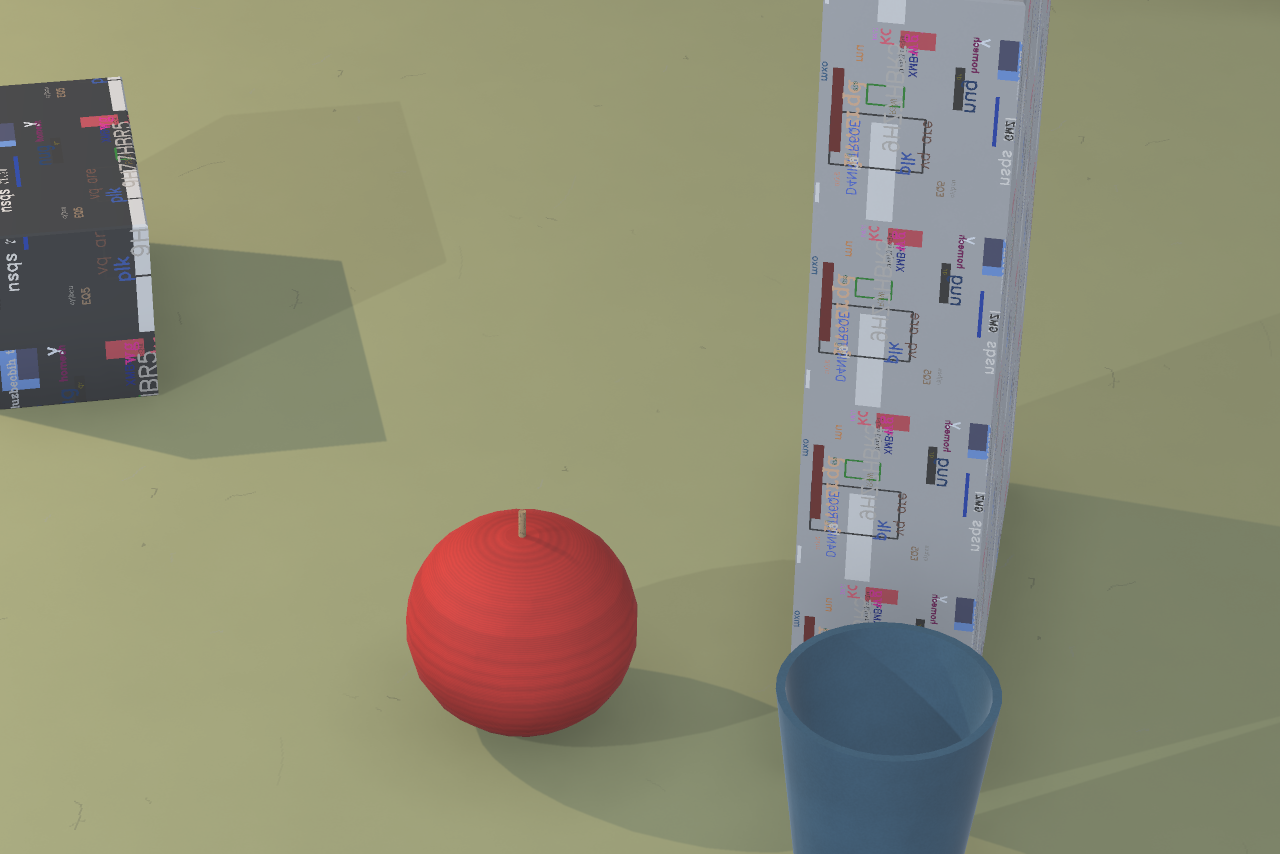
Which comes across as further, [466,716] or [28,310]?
[28,310]

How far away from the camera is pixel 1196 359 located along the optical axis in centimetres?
156.7

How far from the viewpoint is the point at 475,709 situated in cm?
132.8

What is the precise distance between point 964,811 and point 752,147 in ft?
1.72

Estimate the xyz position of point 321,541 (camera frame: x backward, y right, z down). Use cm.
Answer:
(-145.3, -11.9, 4.3)

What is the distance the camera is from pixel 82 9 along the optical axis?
5.896ft

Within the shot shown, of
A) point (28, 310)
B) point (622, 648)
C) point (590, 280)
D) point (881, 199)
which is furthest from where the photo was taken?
point (590, 280)

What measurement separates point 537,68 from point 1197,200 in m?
0.31

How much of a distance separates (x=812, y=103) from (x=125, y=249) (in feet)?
1.23

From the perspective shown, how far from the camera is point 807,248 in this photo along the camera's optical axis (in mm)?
1633

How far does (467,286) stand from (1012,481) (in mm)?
253

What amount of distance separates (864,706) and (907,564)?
0.05m

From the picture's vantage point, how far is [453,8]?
1804 millimetres

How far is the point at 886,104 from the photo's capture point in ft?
3.90

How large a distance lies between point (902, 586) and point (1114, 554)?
0.19 metres

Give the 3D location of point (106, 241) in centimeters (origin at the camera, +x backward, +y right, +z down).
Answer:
(-148.8, -20.4, -7.1)

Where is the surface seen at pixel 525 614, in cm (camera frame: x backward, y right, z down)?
(-131.3, -3.9, 6.3)

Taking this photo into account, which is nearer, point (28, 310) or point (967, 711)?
point (967, 711)

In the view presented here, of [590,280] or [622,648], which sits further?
[590,280]

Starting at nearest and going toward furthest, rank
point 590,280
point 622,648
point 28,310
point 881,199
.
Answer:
point 881,199 < point 622,648 < point 28,310 < point 590,280

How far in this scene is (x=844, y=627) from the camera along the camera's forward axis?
126.7 cm

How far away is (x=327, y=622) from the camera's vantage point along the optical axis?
141.2 cm

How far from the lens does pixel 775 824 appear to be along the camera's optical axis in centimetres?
132.2
